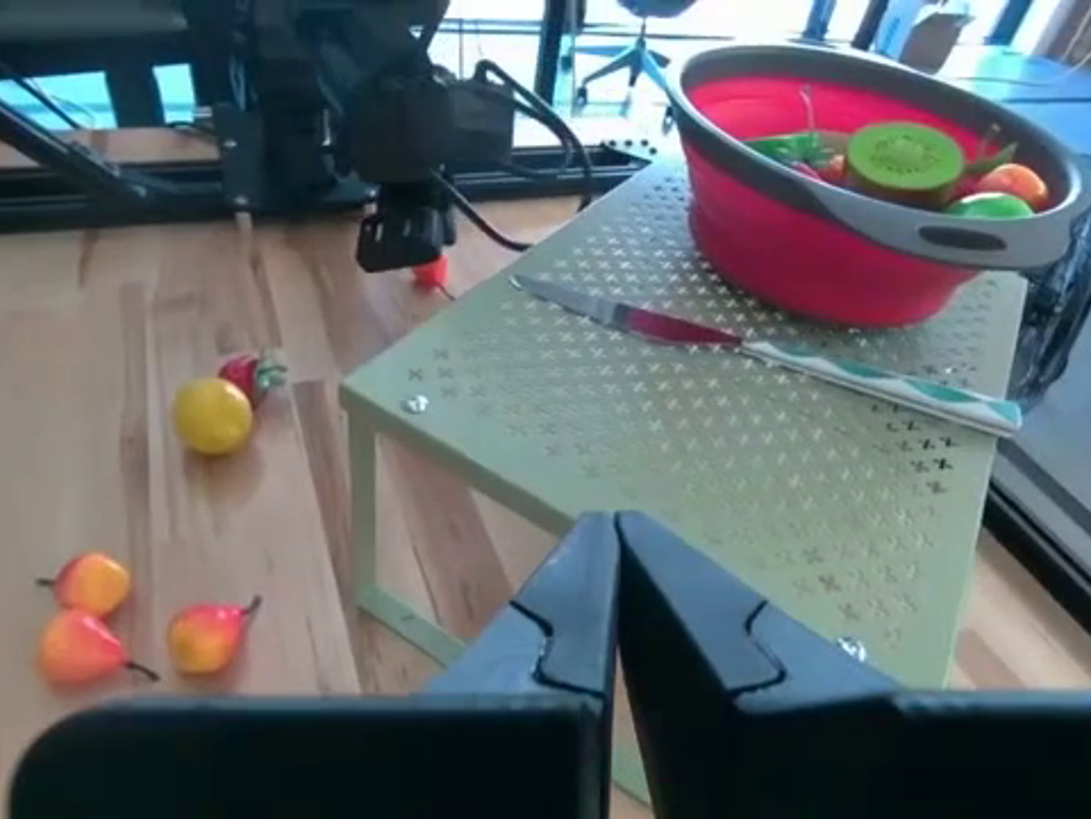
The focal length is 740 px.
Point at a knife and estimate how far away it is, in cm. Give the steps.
Location: (976, 410)
Endpoints: (531, 295), (1019, 422)
Size in the image = √((1019 - 531)² + (422 - 295)²) = 504 px
Actual size ≈ 21.9 cm
Distance = focal length · actual size / size in the image = 740 · 21.9 / 504 = 32.2 cm
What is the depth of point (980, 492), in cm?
28.5
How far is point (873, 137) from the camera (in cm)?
33.0
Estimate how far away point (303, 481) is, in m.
0.43
